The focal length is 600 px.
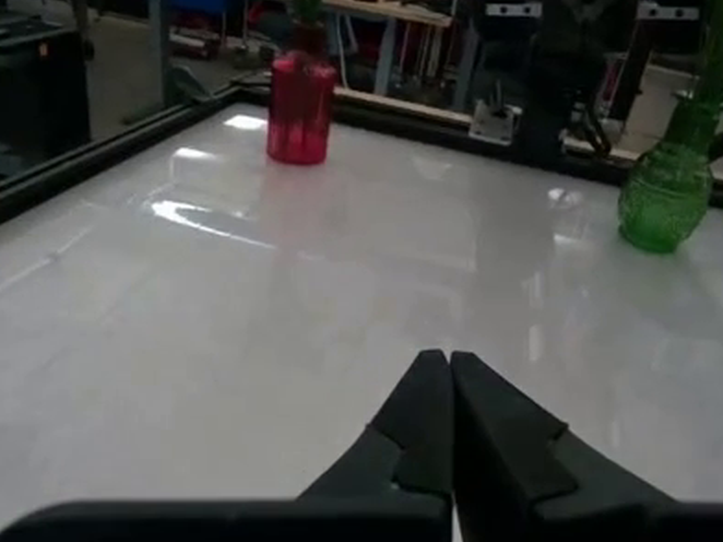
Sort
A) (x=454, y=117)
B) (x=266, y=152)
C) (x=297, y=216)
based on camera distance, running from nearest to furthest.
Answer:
(x=297, y=216), (x=266, y=152), (x=454, y=117)

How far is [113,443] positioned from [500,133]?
574mm

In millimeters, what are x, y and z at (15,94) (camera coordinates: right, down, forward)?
(-1198, -612, 2153)

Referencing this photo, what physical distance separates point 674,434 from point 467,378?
0.285 m

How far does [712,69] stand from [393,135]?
354 millimetres

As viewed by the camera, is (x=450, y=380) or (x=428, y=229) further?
(x=428, y=229)

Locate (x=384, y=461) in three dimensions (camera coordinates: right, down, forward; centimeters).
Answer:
(0.3, 2.1, 6.6)

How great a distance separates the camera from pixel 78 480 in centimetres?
24.8

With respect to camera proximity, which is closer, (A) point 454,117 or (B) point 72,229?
(B) point 72,229

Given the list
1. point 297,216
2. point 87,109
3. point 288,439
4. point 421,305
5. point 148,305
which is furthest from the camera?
point 87,109

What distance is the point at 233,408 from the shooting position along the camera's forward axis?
0.295 metres

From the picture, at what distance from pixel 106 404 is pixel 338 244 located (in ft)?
0.712

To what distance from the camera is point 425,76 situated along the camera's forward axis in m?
3.640

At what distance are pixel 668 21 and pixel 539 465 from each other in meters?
0.524

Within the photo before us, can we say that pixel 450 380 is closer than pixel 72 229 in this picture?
Yes

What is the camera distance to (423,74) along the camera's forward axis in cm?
363.8

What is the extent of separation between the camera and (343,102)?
0.769 metres

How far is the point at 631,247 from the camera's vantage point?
53.4 centimetres

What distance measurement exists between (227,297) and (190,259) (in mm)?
53

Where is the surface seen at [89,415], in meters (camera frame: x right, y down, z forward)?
(-0.124, 0.066, 0.279)

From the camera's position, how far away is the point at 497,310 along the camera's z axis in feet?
1.330

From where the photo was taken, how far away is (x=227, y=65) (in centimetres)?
446.2

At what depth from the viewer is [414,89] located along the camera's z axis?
11.604 feet
